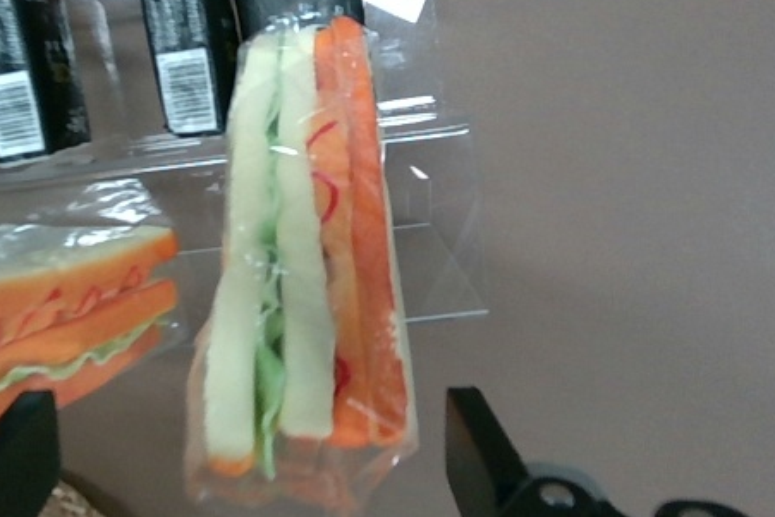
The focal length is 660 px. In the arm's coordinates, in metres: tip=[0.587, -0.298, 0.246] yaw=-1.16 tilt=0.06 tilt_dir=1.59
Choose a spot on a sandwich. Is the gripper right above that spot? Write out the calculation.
Sandwich: pixel (303, 272)
Spot straight below the gripper: (260, 385)
Offset right in the image ≈ 0.010 m
Offset up in the image ≈ 0.021 m
Image right, in the arm's axes = (cos(yaw), sin(yaw)) = (cos(-1.16), sin(-1.16)) = (0.399, -0.917)
Image up, in the arm's axes = (-sin(yaw), cos(yaw)) = (0.917, 0.399)
Move = offset right * image right + offset up * image up = 0.010 * (0.399, -0.917) + 0.021 * (0.917, 0.399) = (0.023, -0.001) m
New position = tip + move = (0.587, -0.298) + (0.023, -0.001) = (0.610, -0.299) m
Distance to move = sqrt(0.023^2 + (-0.001)^2) = 0.023 m
Lined up (within 0.02 m)? 0.023 >= 0.02, so no
